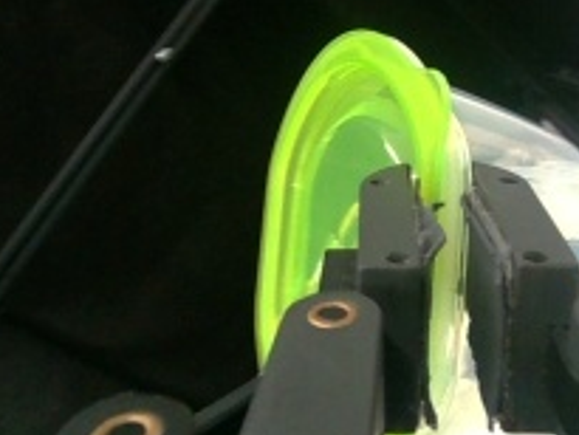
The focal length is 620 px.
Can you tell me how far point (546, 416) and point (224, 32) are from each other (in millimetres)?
1220

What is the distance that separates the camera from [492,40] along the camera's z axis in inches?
51.89

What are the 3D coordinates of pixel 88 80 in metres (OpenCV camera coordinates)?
(-0.352, -0.247, 1.152)

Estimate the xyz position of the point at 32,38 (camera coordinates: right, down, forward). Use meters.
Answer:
(-0.437, -0.312, 1.121)

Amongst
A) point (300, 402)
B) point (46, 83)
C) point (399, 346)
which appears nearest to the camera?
point (300, 402)

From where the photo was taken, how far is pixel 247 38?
4.069 ft

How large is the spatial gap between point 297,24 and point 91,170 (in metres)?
0.512

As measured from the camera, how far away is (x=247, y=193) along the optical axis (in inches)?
49.26

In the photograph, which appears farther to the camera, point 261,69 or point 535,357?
point 261,69

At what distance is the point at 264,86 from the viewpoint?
1261mm

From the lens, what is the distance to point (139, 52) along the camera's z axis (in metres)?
1.188

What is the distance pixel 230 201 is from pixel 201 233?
0.080 metres

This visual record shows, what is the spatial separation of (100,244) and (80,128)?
20.8 cm

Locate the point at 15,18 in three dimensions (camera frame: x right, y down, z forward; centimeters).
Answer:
(-46.2, -34.3, 111.1)

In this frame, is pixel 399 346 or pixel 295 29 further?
pixel 295 29

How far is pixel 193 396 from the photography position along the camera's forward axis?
1.248 metres

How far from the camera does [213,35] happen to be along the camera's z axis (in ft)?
3.986

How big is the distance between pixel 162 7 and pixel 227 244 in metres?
0.474

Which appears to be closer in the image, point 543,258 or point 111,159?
point 543,258

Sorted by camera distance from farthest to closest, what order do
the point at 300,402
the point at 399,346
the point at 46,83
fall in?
the point at 46,83
the point at 399,346
the point at 300,402

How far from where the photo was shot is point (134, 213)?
117.9 cm

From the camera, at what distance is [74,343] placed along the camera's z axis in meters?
1.163

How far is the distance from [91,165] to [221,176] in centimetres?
24.5
